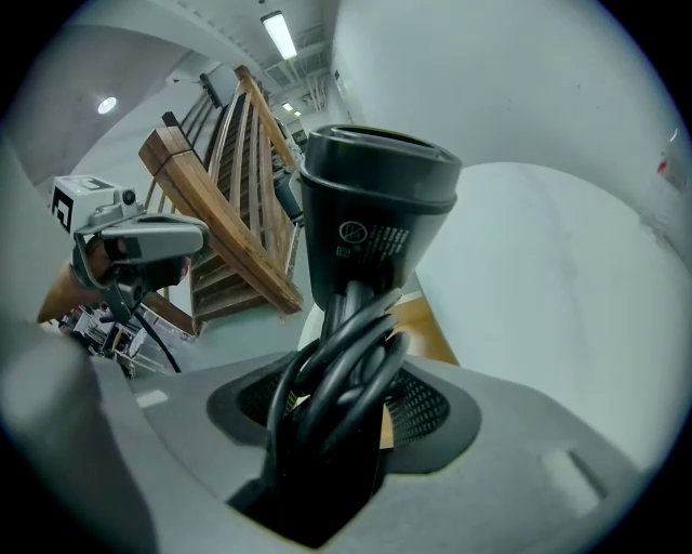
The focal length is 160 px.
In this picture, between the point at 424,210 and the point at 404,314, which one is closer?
the point at 424,210

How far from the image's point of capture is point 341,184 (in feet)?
0.204

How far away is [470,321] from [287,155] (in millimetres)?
2932

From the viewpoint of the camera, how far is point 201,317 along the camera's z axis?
1429 mm

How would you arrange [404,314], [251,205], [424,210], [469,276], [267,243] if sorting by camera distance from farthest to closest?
1. [267,243]
2. [251,205]
3. [404,314]
4. [469,276]
5. [424,210]

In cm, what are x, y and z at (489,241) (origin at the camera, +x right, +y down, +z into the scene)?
(17.1, -3.6, 15.0)

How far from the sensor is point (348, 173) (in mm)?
59

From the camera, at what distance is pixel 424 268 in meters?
0.161

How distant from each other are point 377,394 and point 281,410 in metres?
0.053

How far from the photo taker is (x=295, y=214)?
79.05 inches

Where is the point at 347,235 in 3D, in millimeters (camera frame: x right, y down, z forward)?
(3, -18, 79)

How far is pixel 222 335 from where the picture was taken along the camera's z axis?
1302 millimetres

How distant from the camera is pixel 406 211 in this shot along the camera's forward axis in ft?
0.211

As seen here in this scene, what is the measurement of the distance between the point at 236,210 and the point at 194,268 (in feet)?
4.357

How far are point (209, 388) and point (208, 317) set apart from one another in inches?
79.15

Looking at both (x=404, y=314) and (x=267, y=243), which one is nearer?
(x=404, y=314)

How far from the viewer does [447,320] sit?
120mm

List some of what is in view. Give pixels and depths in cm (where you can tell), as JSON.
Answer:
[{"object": "hair dryer", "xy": [373, 216], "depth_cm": 6.8}, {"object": "black cord", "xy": [324, 390]}]
